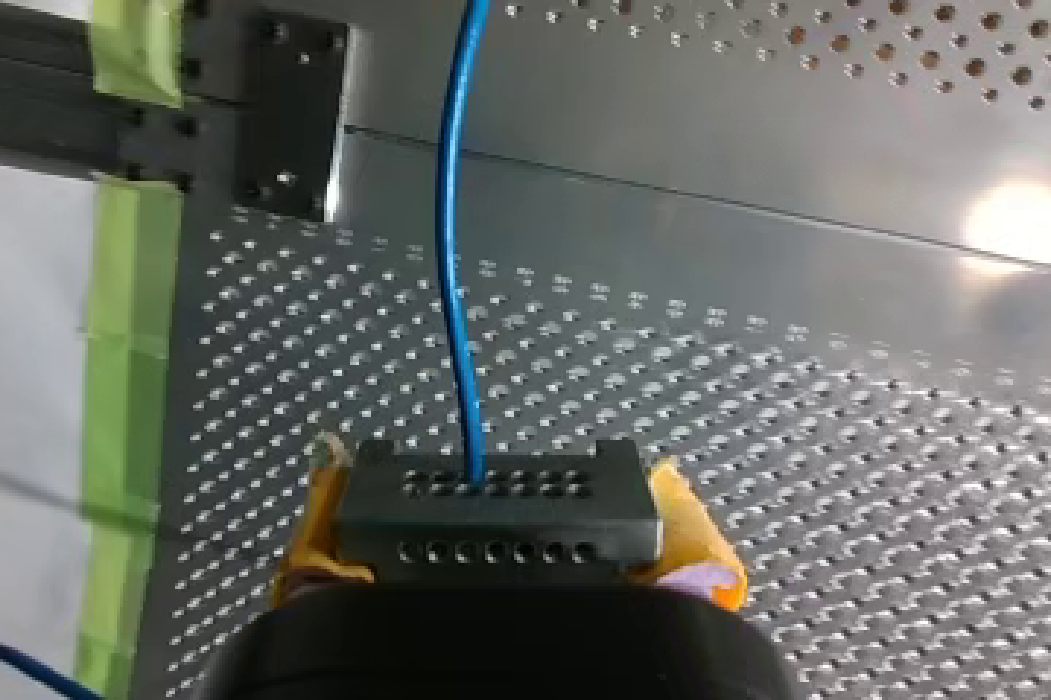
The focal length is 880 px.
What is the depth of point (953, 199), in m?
0.41
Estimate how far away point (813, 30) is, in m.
0.40
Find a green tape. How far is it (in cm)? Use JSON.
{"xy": [129, 293], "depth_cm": 50.2}
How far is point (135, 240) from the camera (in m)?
0.49
